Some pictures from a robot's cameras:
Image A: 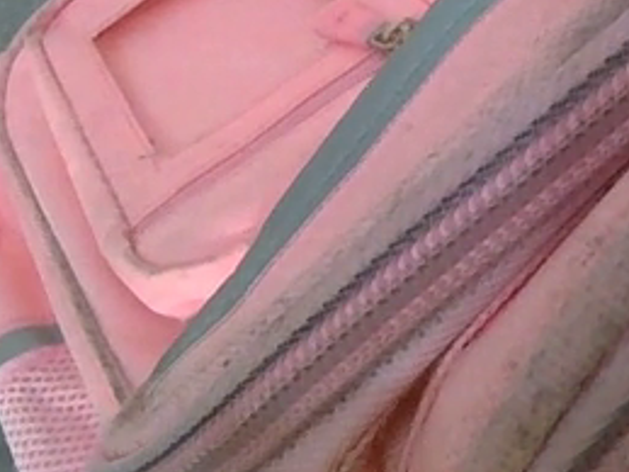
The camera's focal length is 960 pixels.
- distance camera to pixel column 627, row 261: 69 millimeters
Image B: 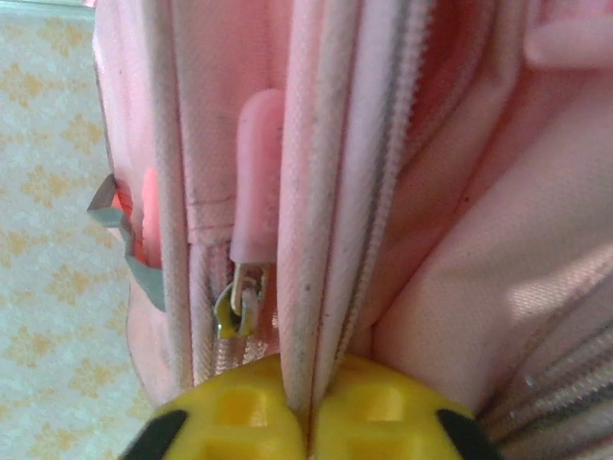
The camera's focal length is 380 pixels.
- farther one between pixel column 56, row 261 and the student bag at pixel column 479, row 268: pixel column 56, row 261
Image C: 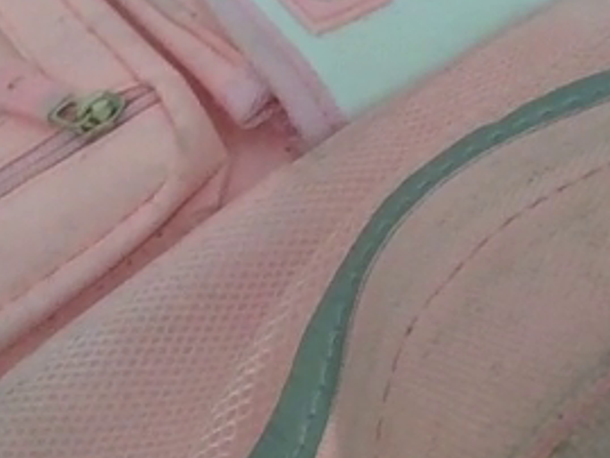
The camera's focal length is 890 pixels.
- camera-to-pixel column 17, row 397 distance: 181 millimeters
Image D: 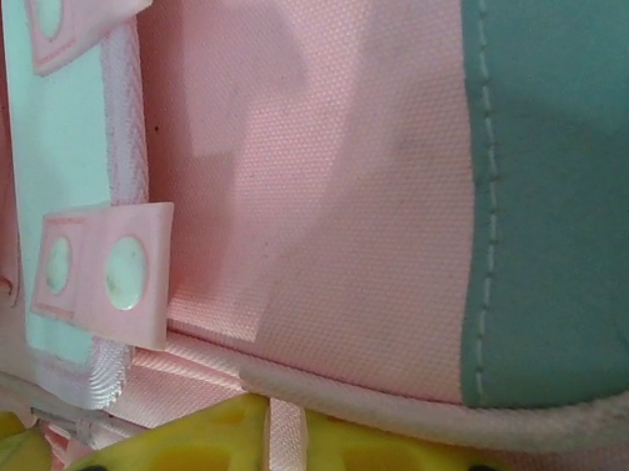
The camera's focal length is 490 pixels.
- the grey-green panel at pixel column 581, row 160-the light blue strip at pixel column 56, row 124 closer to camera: the grey-green panel
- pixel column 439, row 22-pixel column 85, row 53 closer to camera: pixel column 439, row 22
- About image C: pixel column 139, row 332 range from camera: 186 millimeters
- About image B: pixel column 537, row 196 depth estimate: 70 millimeters
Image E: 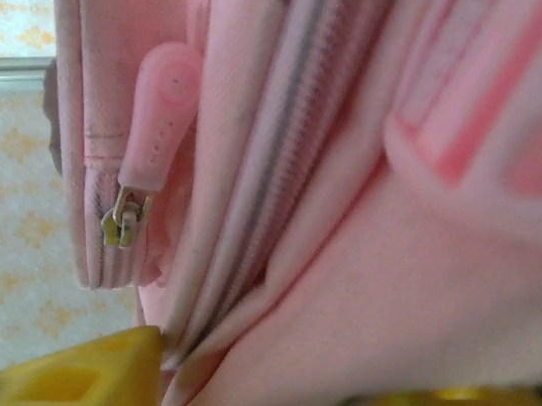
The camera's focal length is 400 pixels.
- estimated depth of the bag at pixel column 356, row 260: 68 millimeters
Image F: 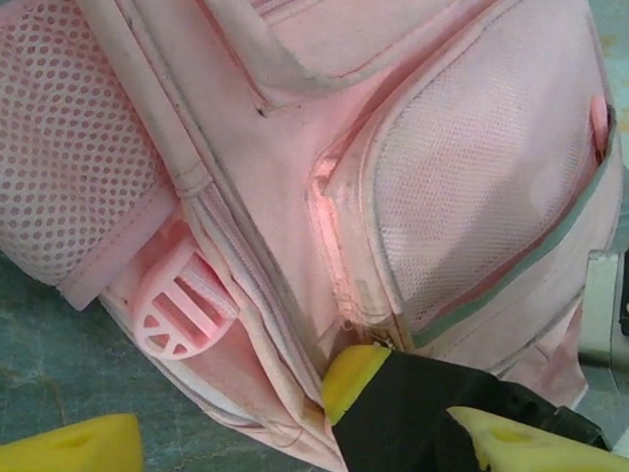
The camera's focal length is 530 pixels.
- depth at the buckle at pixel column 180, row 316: 169 millimeters
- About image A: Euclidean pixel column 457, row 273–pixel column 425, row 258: 3 millimeters
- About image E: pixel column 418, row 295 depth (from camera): 64 millimeters
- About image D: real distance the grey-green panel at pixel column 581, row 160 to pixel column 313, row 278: 46 millimeters
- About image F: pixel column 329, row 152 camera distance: 190 millimeters
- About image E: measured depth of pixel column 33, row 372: 69 millimeters
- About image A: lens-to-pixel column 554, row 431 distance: 72 millimeters
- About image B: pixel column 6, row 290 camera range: 498 millimeters
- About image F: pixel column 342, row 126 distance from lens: 193 millimeters
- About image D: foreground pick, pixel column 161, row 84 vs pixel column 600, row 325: pixel column 600, row 325
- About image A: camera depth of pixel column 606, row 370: 71 millimeters
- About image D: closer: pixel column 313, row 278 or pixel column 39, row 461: pixel column 313, row 278
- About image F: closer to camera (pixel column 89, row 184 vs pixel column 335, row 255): pixel column 89, row 184
